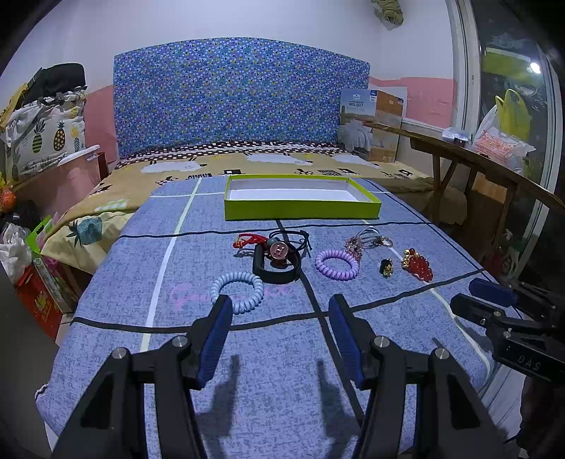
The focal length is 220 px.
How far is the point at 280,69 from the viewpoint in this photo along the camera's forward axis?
1.173 m

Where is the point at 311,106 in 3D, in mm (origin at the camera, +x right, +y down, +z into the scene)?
(241, -1022, 1391)

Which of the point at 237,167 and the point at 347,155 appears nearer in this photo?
the point at 237,167

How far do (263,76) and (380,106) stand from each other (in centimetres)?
82.1

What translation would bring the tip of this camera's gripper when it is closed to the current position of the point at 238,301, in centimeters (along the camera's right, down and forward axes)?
(-3.9, 2.1, 6.8)

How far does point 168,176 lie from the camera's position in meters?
0.773

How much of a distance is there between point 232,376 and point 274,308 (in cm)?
7.7

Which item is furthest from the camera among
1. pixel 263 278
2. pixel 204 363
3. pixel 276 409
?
pixel 263 278

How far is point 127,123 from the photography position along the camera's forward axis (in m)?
1.051

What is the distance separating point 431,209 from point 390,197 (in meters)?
0.542

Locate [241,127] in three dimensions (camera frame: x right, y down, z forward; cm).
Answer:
(-26.9, -80.6, 135.3)

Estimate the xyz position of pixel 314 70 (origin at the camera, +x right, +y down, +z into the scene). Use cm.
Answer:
(25.7, -128.3, 122.7)

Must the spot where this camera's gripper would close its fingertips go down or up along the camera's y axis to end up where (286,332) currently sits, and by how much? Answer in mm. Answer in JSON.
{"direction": "down", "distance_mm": 40}

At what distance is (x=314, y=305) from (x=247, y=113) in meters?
1.487

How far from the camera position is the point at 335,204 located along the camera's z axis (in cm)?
34.9

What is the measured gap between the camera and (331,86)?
1324 mm

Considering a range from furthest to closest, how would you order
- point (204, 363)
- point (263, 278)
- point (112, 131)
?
point (112, 131)
point (263, 278)
point (204, 363)

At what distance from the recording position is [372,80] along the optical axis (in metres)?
1.352

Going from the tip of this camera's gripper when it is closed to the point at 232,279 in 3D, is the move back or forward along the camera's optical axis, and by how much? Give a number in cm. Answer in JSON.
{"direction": "forward", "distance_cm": 9.1}

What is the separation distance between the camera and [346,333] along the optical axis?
85 millimetres

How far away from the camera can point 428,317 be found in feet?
0.596

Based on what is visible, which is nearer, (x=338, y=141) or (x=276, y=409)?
(x=276, y=409)

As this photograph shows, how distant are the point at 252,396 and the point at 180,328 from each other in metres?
0.085

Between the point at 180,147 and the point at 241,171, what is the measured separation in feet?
2.570

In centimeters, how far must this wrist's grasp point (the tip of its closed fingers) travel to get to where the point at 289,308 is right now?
6.8

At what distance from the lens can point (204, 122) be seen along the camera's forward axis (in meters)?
1.252

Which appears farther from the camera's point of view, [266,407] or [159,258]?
[159,258]
